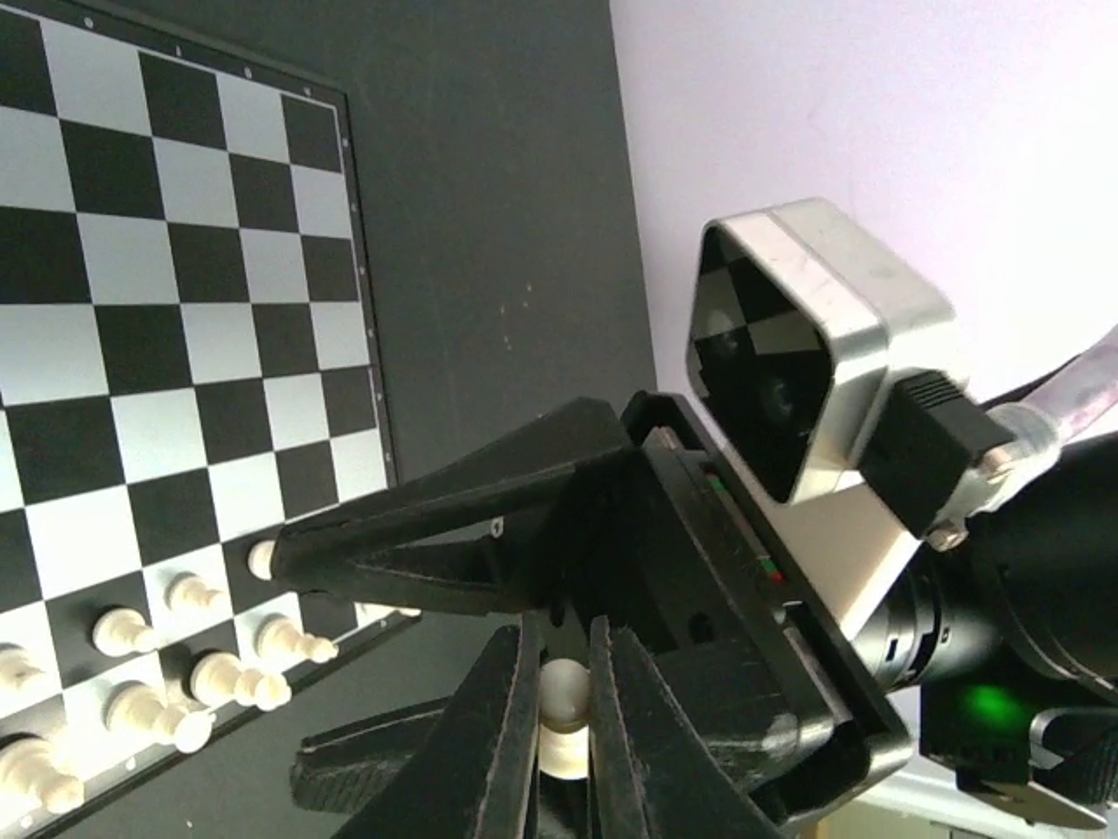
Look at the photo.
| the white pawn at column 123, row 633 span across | 0.015 m |
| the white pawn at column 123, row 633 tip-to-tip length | 0.023 m |
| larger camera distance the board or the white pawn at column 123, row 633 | the board |
